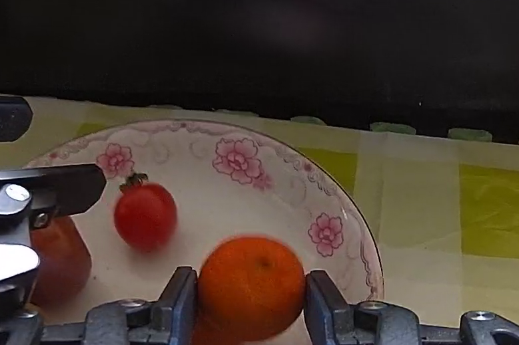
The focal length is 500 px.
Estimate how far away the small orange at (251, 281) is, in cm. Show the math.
Physical size ≈ 2.9 cm
Endpoints: (251, 236), (251, 341)
Size in the image = 341 − 236 = 105 px
Depth = focal length × physical size ÷ size in the image = 500 × 2.9 ÷ 105 = 13.8 cm
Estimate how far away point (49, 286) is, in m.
0.182
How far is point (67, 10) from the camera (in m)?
0.270
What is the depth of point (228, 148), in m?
0.238
